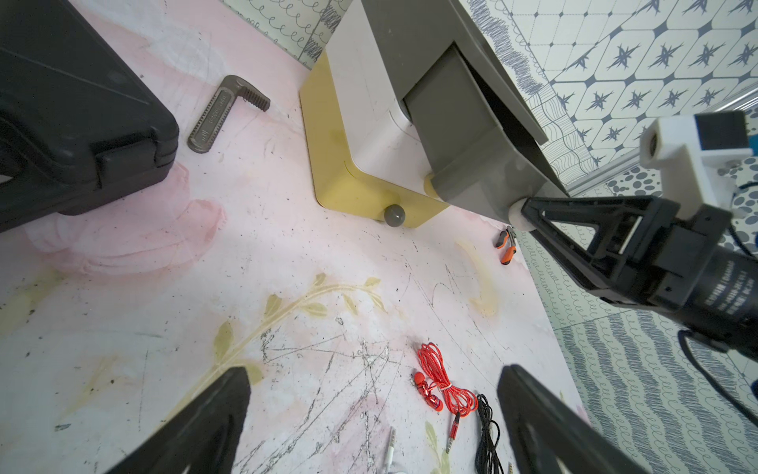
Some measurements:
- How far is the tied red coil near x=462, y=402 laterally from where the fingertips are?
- right: 11.3 cm
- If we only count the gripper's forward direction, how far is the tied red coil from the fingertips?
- 14.9 cm
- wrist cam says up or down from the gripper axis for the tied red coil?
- down
